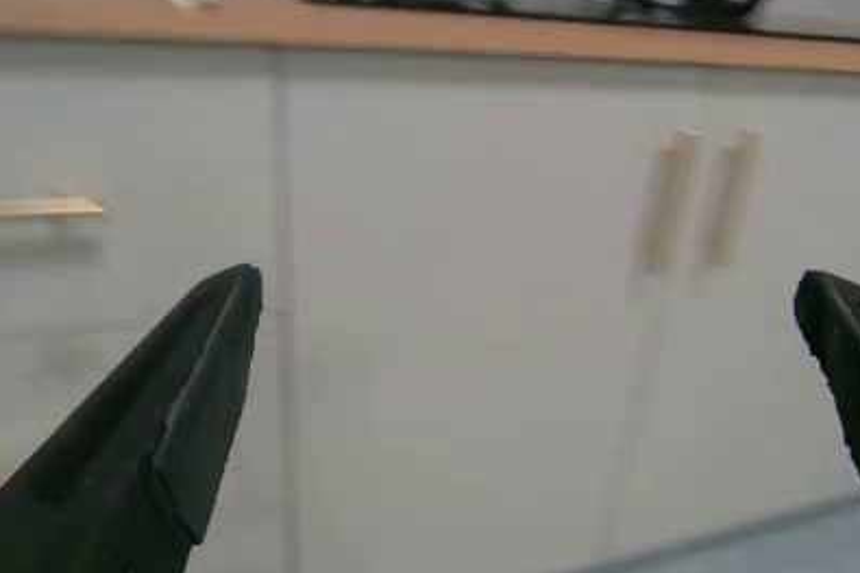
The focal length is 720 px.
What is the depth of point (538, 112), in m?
0.678
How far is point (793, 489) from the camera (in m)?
1.271
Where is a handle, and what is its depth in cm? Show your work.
Location: (734, 175)
Opposite edges: (711, 264), (747, 130)
Span in the image = sqrt((747 - 711)^2 + (264 - 130)^2) = 139 px
Actual span ≈ 16.9 cm
Depth = focal length * actual span / span in the image = 720 * 16.9 / 139 = 87.5 cm
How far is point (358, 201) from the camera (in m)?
0.647
